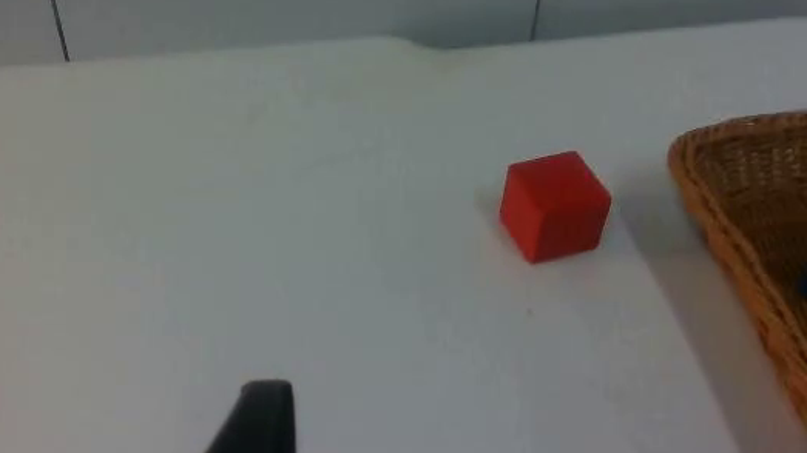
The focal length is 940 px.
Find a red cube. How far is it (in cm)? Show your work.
Pixel: (556, 204)
Edge pixels: (500, 220), (610, 192)
Apparent span = √((610 - 500)² + (220 - 192)²) = 114 px
Actual span ≈ 7.5 cm
Distance from the camera = focal length × actual span / apparent span = 940 × 7.5 / 114 = 61.8 cm
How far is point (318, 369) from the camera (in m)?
0.554
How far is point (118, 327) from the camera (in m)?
0.574
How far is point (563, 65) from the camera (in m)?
0.774
